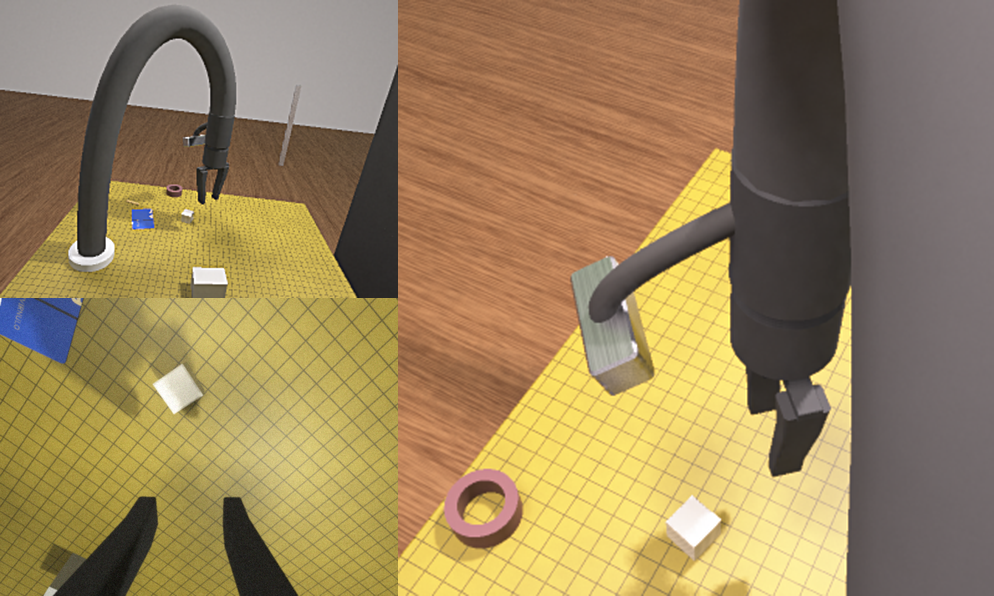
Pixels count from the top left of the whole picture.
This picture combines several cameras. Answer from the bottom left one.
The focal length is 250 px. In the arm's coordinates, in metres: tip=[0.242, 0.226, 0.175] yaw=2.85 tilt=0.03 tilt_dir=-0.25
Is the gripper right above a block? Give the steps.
Block: pixel (179, 387)
Going straight down, the gripper lands at: (200, 448)
Offset right in the image ≈ -0.012 m
Offset up in the image ≈ 0.056 m
Image right, in the arm's axes = (cos(yaw), sin(yaw)) = (cos(2.85), sin(2.85)) = (-0.958, 0.287)
Image up, in the arm's axes = (-sin(yaw), cos(yaw)) = (-0.287, -0.958)
Move = offset right * image right + offset up * image up = -0.012 * (-0.958, 0.287) + 0.056 * (-0.287, -0.958) = (-0.005, -0.057) m
Target = tip + move = (0.242, 0.226) + (-0.005, -0.057) = (0.237, 0.169) m
Distance to move = sqrt((-0.005)^2 + (-0.057)^2) = 0.057 m
Lined up (within 0.02 m)? 0.057 >= 0.02, so no
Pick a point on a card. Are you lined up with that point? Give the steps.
Card: pixel (41, 313)
Going straight down, the gripper lands at: (200, 448)
Offset right in the image ≈ -0.114 m
Offset up in the image ≈ 0.105 m
Image right, in the arm's axes = (cos(yaw), sin(yaw)) = (cos(2.85), sin(2.85)) = (-0.958, 0.287)
Image up, in the arm's axes = (-sin(yaw), cos(yaw)) = (-0.287, -0.958)
Move = offset right * image right + offset up * image up = -0.114 * (-0.958, 0.287) + 0.105 * (-0.287, -0.958) = (0.079, -0.133) m
Target = tip + move = (0.242, 0.226) + (0.079, -0.133) = (0.321, 0.093) m
Distance to move = sqrt(0.079^2 + (-0.133)^2) = 0.155 m
Lined up (within 0.02 m)? 0.155 >= 0.02, so no
